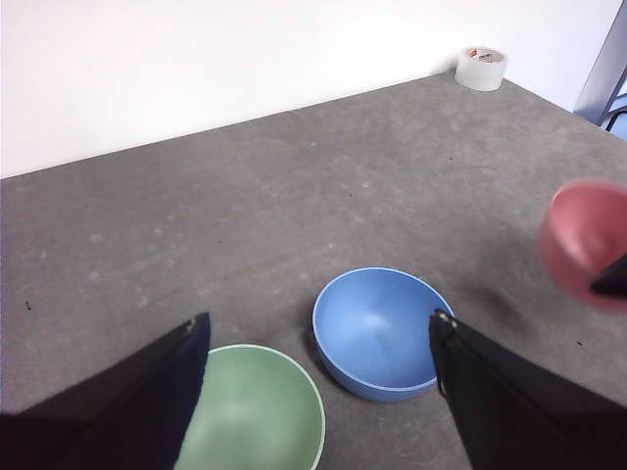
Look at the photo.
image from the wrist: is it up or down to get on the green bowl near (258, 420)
down
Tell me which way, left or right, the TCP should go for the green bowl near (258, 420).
left
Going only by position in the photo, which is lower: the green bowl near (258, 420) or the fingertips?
the green bowl near (258, 420)
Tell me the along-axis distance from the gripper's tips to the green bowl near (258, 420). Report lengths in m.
about 0.228 meters
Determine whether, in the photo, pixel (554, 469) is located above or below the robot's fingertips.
below
